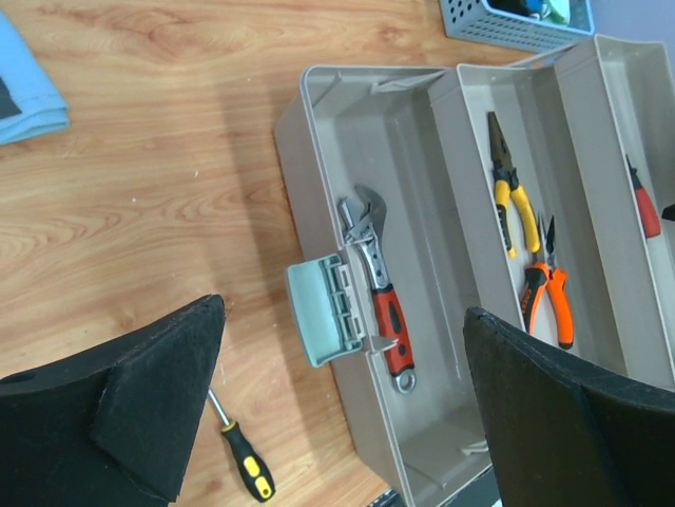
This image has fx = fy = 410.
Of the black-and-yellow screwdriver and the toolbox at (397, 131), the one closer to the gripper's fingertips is the black-and-yellow screwdriver.
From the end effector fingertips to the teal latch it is 214 millimetres.
